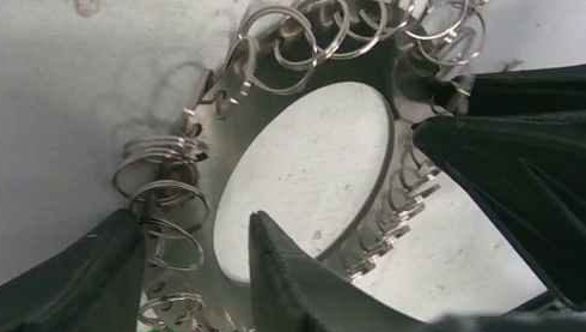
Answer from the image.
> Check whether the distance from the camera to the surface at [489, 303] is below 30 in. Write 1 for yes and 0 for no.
1
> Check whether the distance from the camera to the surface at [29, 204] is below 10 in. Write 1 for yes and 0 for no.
1
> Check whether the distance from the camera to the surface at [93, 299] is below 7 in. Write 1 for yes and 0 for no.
1
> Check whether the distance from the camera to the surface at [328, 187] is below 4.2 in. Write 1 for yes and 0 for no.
0
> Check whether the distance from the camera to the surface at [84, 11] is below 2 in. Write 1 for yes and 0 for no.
0
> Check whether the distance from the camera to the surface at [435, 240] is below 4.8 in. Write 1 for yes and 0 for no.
0
